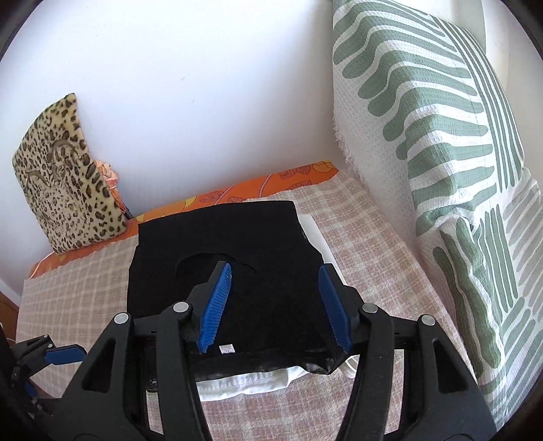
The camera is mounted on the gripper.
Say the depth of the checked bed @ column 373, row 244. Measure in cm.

about 26.4 centimeters

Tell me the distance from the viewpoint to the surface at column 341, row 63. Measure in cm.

about 28.5 centimeters

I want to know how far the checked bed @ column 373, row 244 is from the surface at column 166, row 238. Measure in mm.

about 274 millimeters

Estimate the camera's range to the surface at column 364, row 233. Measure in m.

about 0.281 meters

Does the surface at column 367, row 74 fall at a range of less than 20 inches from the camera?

yep

